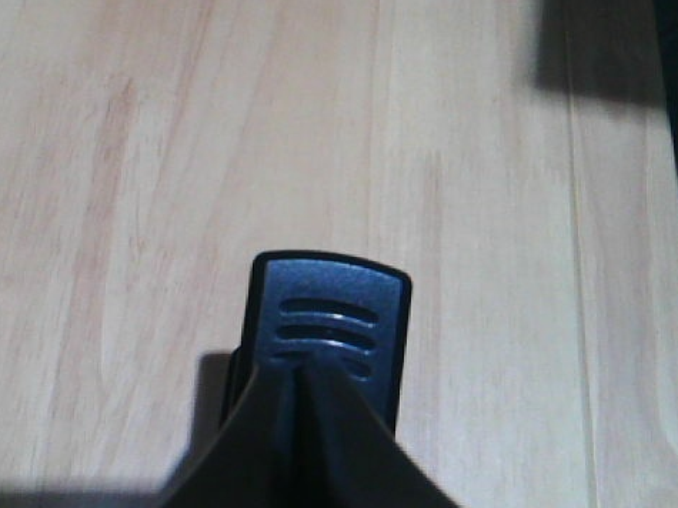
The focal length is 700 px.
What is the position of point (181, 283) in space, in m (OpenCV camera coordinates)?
(-0.050, 0.009, 0.222)

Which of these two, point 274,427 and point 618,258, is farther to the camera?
point 618,258

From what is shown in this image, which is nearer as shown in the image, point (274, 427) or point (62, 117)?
point (274, 427)

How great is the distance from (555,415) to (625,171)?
0.319 ft

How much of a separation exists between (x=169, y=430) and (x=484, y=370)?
0.097 metres

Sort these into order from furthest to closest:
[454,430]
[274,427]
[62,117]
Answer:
[62,117] > [454,430] > [274,427]

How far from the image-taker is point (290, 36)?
0.271 metres

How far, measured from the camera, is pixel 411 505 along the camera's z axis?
0.075m

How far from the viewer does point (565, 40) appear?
0.287 m

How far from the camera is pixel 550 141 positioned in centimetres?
26.4

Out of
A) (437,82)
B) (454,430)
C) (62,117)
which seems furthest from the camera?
(437,82)

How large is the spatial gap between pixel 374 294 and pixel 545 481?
0.113 metres

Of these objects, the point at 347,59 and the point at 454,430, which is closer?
the point at 454,430

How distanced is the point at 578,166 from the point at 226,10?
0.147 meters

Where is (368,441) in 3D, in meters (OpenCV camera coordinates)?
(0.004, 0.023, 0.089)

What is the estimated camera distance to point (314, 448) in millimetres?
91

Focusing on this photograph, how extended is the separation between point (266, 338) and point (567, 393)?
12.9cm

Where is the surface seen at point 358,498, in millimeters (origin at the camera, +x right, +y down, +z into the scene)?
(2, 26, 76)

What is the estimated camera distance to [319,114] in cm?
25.5

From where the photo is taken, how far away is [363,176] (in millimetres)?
247

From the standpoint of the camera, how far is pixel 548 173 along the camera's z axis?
0.258 m

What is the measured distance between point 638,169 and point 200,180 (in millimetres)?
159

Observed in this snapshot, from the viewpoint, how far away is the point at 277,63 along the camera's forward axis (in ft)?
0.867
